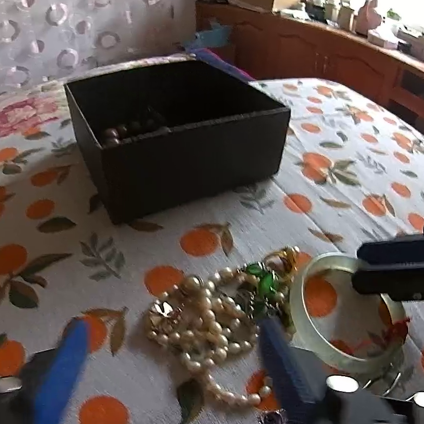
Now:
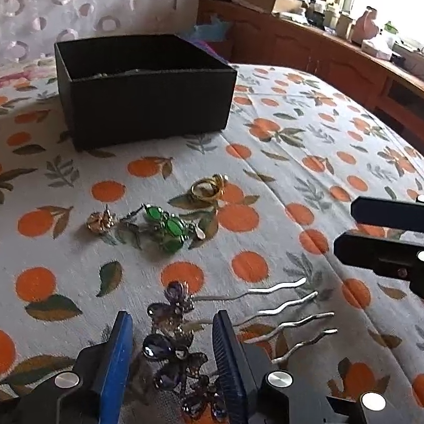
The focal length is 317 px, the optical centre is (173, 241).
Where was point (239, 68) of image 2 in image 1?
[268, 86]
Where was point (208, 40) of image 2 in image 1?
[211, 46]
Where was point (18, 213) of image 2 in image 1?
[61, 321]
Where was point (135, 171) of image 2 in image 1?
[190, 249]
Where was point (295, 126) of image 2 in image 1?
[344, 156]
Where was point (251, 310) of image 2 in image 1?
hidden
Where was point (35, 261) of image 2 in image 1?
[96, 387]
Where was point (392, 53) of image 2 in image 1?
[398, 40]
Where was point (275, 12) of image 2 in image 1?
[276, 10]
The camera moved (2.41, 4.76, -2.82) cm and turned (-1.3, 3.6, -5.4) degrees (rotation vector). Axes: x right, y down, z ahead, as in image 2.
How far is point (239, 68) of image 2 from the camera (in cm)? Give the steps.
Match in image 1: (268, 86)
Lens distortion: too large to triangulate
Estimated depth ≈ 39.0 cm
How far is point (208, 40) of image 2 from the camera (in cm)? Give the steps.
Match in image 1: (211, 46)
Lens distortion: too large to triangulate
Estimated depth ≈ 162.7 cm
